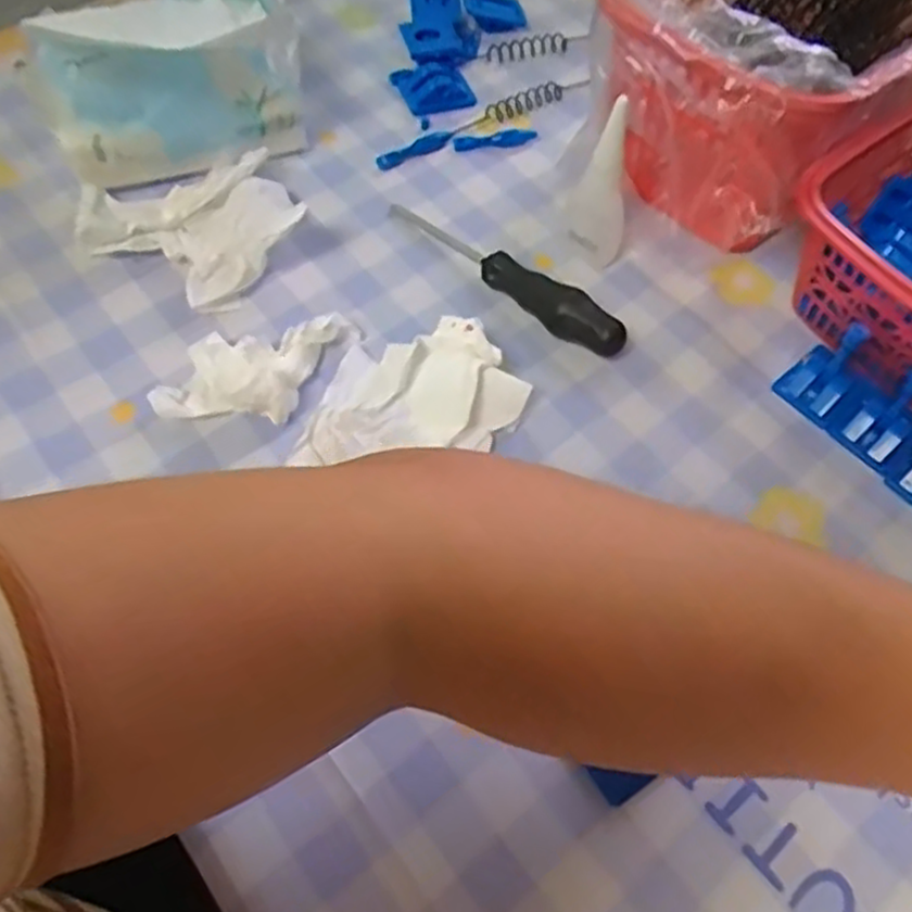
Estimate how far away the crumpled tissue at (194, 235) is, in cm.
42.8
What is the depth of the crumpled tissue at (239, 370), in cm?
38.1
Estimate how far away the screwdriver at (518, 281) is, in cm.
43.6
